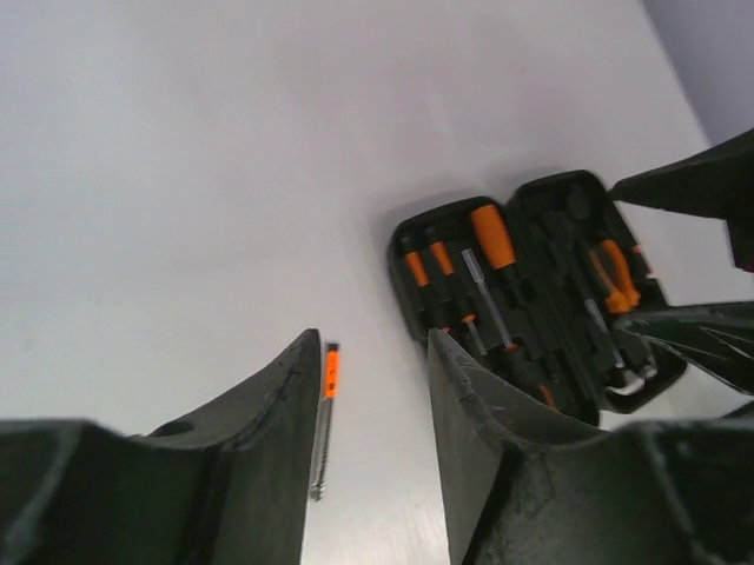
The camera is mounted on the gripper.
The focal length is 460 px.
real length of the fat orange handle near (490, 230) (cm)	6
breadth of the fat orange handle near (490, 230) (cm)	3
point-to-point distance the tool case near (577, 252)–the screwdriver near (438, 250) (cm)	17
